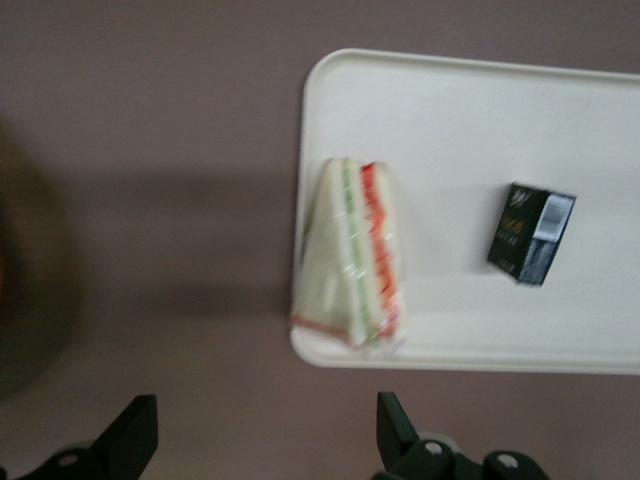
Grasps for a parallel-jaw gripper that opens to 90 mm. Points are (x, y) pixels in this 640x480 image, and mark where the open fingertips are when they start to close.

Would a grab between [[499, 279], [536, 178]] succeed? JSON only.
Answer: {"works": true}

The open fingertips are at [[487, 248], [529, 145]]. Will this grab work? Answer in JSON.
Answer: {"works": false, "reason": "slips"}

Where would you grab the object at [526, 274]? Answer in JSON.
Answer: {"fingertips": [[498, 278], [539, 179]]}

